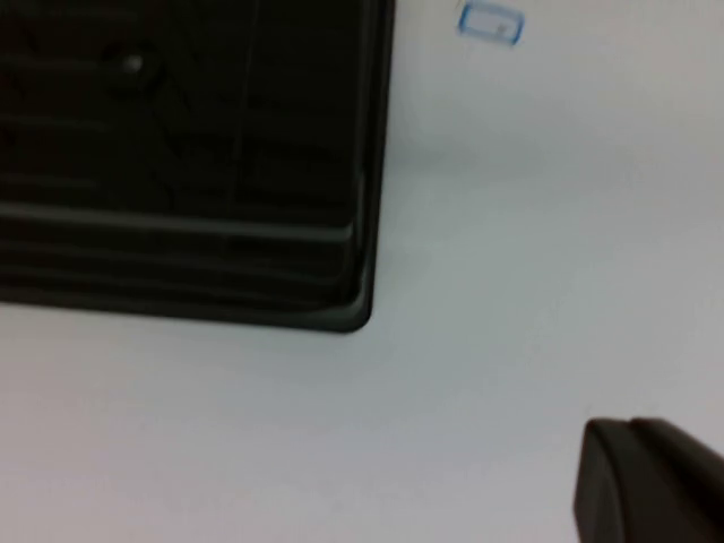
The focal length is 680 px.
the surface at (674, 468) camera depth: 4 inches
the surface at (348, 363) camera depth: 14 inches
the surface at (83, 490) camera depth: 13 inches
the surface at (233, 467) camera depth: 14 inches
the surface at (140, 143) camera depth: 15 inches
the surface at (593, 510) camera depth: 4 inches
